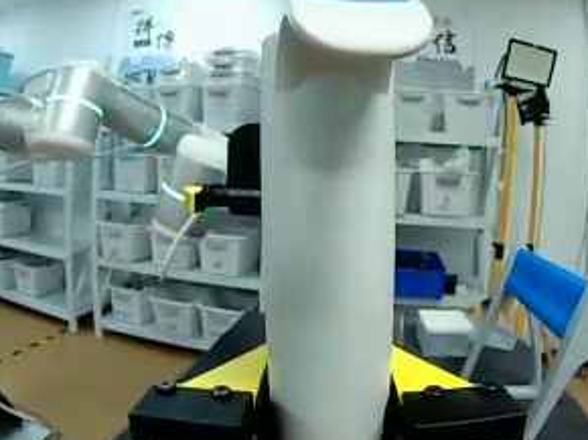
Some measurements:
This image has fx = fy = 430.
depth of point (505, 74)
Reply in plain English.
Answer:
1.73 meters, roughly.
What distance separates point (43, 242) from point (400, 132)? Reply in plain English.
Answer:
Estimated: 2.61 meters.
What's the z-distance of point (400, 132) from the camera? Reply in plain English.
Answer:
Its depth is about 2.11 meters.
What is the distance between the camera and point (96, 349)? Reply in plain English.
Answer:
It's 2.39 meters away.
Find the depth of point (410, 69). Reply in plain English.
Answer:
It's roughly 2.53 meters from the lens.
